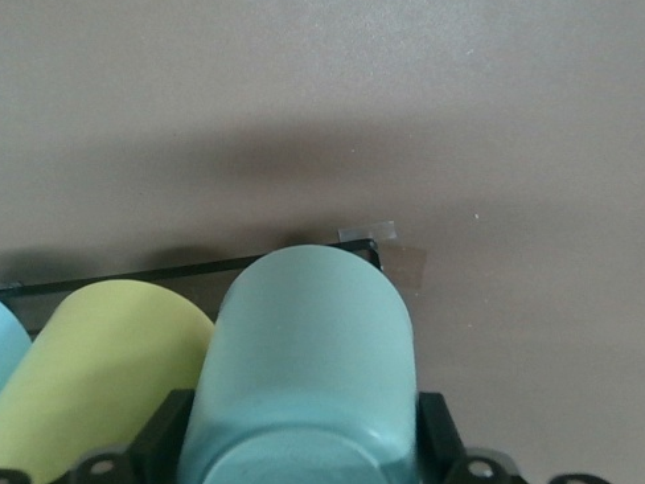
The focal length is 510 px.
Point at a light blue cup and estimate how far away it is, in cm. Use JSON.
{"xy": [298, 450], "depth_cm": 11.6}
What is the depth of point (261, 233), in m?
0.276
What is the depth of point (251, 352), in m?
0.137
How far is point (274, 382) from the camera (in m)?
0.124
